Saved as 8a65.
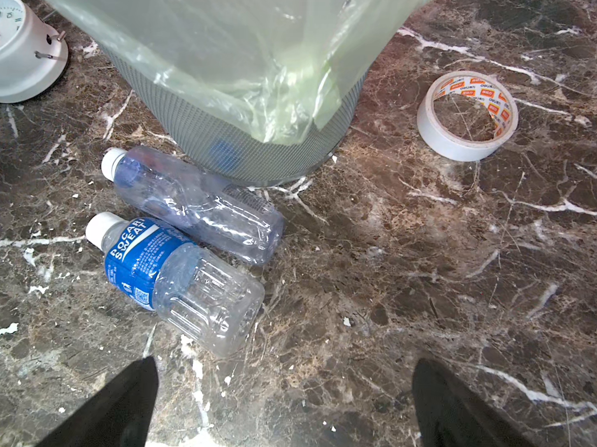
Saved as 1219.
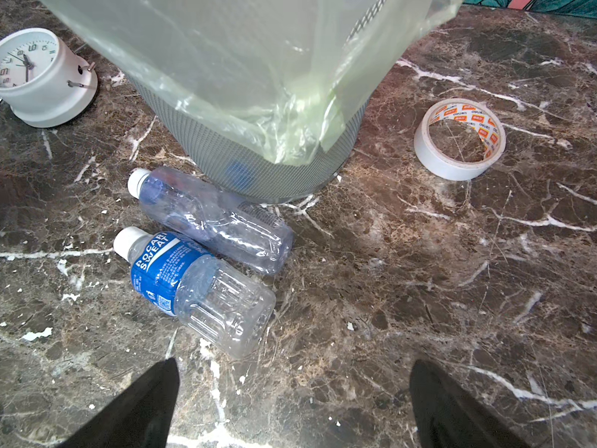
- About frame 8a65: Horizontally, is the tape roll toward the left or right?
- right
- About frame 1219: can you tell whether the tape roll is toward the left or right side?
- right
